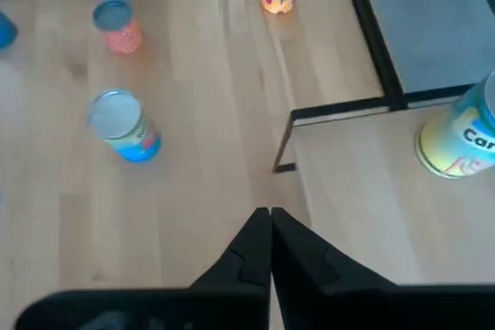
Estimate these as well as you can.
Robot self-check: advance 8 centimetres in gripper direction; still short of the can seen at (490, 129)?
Yep
